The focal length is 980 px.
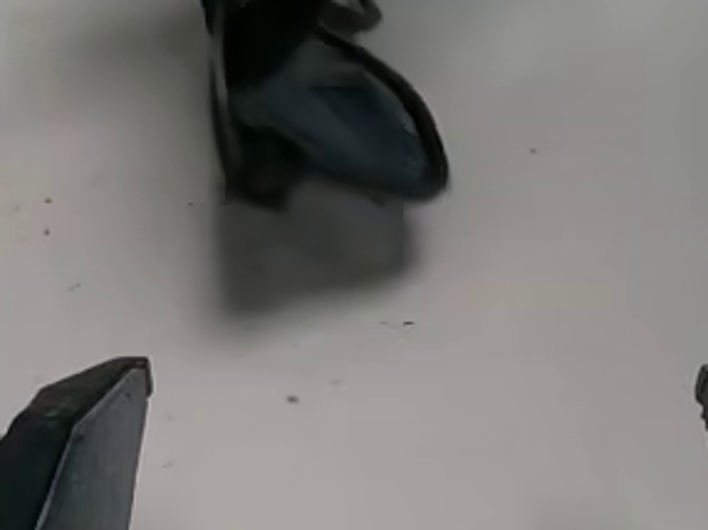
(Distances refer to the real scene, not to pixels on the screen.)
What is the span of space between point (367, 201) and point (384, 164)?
0.03 m

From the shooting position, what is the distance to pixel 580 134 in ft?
0.81

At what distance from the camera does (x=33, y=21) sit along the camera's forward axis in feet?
1.03

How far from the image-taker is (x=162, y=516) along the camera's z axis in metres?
0.17

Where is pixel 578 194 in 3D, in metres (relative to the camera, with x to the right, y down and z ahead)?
(0.052, -0.016, 0.230)

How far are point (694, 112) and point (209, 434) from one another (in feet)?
0.49

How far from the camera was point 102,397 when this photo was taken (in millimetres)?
107

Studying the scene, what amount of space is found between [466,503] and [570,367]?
0.04m

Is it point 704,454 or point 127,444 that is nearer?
point 127,444

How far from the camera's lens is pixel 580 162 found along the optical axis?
0.784 ft

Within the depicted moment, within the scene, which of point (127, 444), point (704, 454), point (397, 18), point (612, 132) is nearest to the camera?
point (127, 444)

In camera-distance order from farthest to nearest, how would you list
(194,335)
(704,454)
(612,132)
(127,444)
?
(612,132), (194,335), (704,454), (127,444)

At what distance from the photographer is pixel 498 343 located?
19.7 cm

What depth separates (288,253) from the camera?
8.70 inches

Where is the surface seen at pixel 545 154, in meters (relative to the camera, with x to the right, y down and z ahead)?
(0.047, -0.027, 0.243)

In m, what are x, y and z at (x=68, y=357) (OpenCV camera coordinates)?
(-0.060, 0.019, 0.201)

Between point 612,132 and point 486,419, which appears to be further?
point 612,132

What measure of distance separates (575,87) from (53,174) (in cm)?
14.0

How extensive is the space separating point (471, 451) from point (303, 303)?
0.05 meters

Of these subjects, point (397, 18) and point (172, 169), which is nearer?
point (172, 169)

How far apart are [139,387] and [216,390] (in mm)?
70

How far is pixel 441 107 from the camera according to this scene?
0.855 feet

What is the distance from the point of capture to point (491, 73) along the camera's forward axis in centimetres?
27.2
